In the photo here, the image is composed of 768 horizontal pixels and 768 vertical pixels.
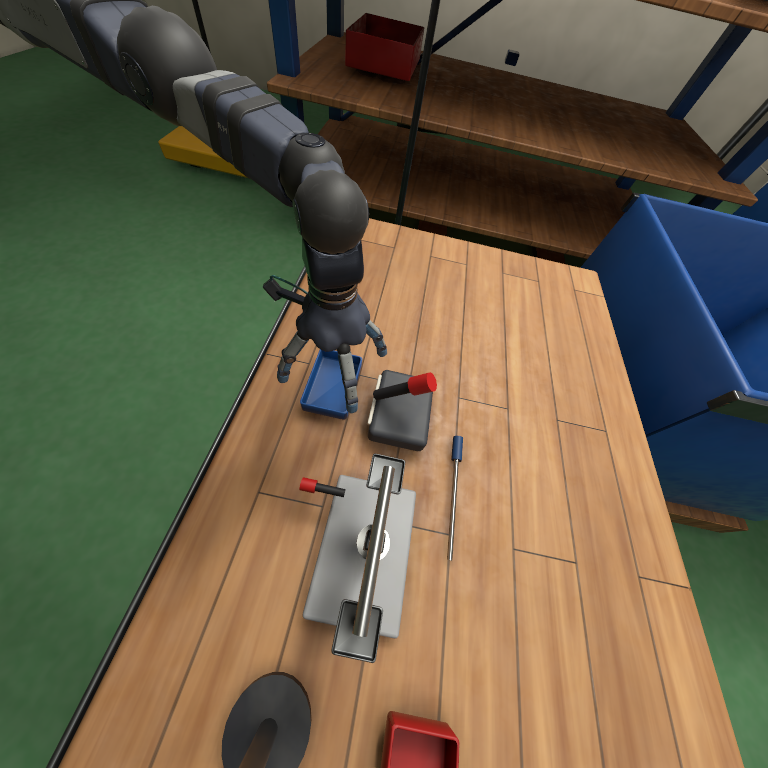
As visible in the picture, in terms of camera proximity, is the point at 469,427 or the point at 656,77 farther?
the point at 656,77

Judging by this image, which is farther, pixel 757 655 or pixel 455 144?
pixel 455 144

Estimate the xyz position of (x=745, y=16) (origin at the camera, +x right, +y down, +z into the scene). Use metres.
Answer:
(1.353, -1.375, 1.128)

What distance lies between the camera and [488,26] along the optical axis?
114.62 inches

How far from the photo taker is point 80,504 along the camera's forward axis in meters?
1.233

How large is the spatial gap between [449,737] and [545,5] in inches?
187.89

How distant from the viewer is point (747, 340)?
161.2 cm

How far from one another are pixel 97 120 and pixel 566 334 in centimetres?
434.8

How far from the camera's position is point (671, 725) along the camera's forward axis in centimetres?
45.8

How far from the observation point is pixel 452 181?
7.327 ft

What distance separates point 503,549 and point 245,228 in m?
2.579

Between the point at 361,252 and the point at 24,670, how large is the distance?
170.1 cm

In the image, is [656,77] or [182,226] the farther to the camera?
[656,77]

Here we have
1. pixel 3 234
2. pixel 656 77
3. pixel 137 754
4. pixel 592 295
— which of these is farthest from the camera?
pixel 656 77

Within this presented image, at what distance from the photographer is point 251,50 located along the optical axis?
11.019 feet

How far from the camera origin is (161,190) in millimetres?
2366

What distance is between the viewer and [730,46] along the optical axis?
6.072 ft

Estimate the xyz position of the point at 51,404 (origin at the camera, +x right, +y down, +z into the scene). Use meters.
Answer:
(-1.569, 0.097, 1.422)

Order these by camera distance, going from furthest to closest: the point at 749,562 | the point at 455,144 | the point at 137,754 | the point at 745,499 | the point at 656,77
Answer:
1. the point at 656,77
2. the point at 455,144
3. the point at 749,562
4. the point at 745,499
5. the point at 137,754

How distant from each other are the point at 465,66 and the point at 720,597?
3.456 m

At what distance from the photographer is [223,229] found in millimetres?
2222

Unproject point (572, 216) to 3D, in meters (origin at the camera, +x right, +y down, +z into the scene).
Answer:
(1.371, -1.219, 2.194)

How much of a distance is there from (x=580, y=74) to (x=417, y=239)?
12.618 feet
